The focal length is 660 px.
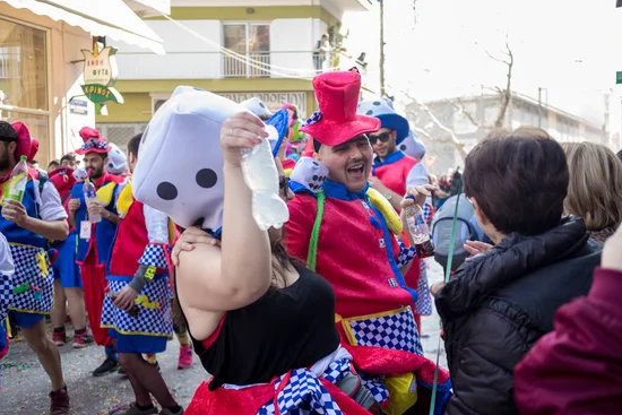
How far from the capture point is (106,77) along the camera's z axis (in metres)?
10.0

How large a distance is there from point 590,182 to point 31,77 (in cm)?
922

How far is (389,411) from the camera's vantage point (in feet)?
8.48

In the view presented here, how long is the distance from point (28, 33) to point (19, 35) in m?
0.19

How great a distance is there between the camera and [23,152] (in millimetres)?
4810

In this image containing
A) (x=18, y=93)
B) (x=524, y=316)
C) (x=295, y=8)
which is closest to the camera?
(x=524, y=316)

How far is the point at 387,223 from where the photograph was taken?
10.4 ft

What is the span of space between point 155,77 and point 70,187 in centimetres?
1655

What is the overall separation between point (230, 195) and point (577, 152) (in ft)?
5.63

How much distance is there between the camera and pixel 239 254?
67.1 inches

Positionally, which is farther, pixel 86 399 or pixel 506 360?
pixel 86 399

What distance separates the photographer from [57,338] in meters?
7.17

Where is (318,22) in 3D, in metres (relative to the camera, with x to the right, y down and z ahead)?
(0.26, -6.57, 23.20)

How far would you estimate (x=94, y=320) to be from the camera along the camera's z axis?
242 inches

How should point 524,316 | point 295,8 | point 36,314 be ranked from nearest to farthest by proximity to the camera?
1. point 524,316
2. point 36,314
3. point 295,8

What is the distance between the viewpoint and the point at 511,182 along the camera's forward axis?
175 centimetres

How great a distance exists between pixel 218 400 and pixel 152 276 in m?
2.60

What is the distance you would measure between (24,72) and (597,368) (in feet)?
33.6

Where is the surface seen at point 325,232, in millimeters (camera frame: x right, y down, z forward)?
(60, 106, 2797)

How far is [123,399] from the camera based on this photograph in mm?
5389

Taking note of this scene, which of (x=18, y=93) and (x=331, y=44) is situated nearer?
(x=18, y=93)

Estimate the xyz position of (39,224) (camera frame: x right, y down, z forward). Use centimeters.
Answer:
(-193, 12, 468)

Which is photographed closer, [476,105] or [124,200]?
[124,200]
